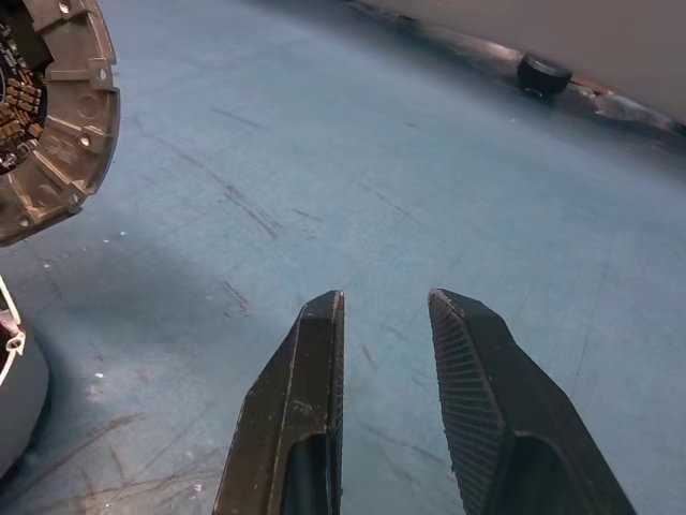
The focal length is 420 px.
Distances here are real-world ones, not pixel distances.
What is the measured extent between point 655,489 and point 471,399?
5.19 inches

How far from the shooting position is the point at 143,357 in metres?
0.152

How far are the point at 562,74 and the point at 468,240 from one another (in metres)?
0.272

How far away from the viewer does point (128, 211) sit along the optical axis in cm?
20.1

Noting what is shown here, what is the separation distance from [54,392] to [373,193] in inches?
6.95

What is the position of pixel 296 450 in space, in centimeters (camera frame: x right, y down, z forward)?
(-0.6, 2.7, 6.0)

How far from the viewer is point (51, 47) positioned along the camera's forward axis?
0.111 metres

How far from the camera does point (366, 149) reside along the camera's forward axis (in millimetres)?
278

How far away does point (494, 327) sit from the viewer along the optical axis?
7.9 centimetres

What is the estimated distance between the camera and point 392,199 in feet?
0.805

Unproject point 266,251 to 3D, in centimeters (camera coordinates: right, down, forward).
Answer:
(-3.4, -0.3, 19.9)

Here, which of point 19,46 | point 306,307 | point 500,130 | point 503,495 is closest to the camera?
point 503,495

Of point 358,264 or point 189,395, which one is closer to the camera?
point 189,395

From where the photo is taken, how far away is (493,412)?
0.064 meters

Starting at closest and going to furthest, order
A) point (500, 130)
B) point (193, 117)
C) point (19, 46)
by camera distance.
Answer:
point (19, 46) → point (193, 117) → point (500, 130)

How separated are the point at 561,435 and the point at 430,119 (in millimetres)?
299

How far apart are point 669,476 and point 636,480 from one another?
0.015m

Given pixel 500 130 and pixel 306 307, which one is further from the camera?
pixel 500 130

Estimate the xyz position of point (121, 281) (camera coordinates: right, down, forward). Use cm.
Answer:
(-8.9, 0.9, 17.3)

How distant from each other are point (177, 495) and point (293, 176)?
0.555 ft

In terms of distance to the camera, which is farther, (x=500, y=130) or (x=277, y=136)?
(x=500, y=130)

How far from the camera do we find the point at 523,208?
26.3 cm

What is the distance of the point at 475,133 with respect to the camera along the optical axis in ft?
1.058
